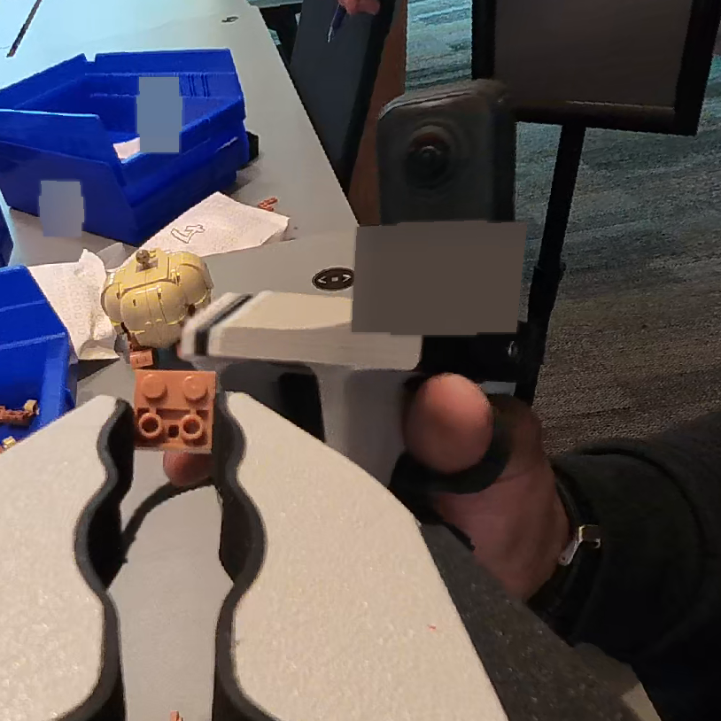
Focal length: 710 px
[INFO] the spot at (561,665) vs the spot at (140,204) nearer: spot at (561,665)
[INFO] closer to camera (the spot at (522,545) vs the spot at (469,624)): spot at (469,624)
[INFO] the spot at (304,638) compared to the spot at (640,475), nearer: spot at (304,638)
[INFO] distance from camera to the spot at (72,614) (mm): 71
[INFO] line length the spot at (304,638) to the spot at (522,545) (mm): 194
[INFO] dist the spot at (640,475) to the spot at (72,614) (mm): 303
